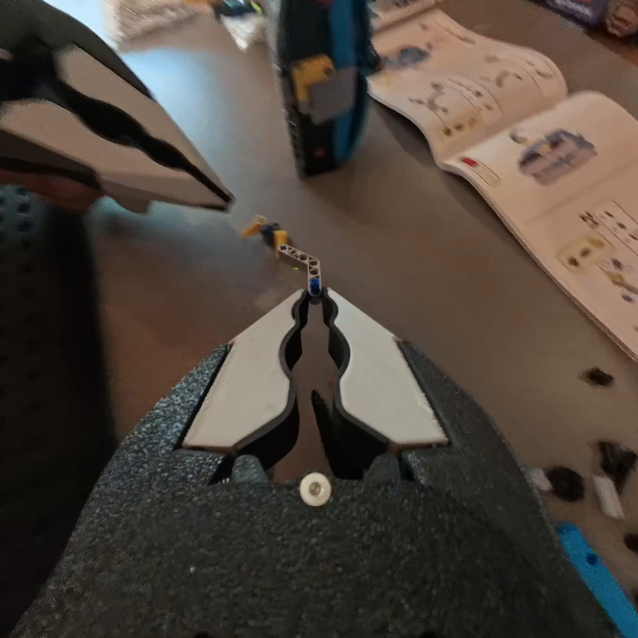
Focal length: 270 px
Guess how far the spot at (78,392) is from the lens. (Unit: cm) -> approximately 17.1 cm
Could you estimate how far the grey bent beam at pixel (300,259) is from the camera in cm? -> approximately 15.9 cm
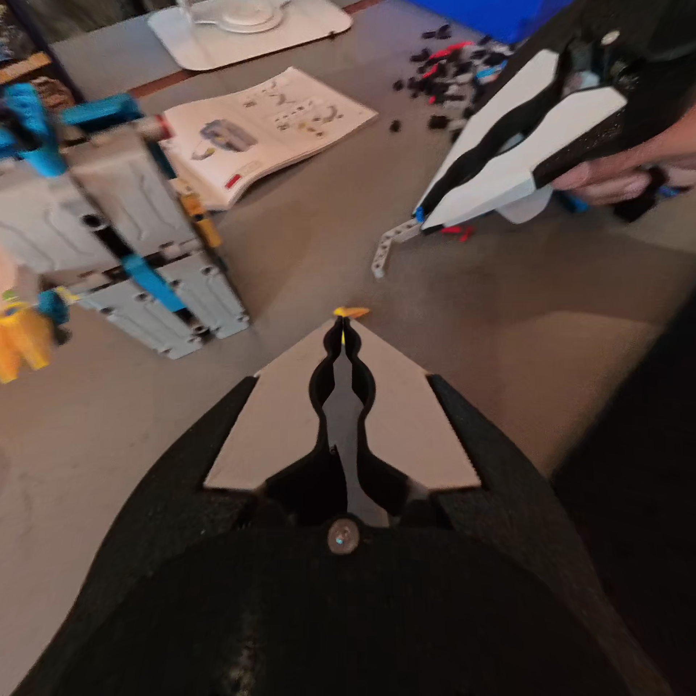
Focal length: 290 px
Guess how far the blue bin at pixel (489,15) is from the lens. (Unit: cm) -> approximately 35.0 cm
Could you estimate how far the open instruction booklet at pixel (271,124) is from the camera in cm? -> approximately 28.2 cm
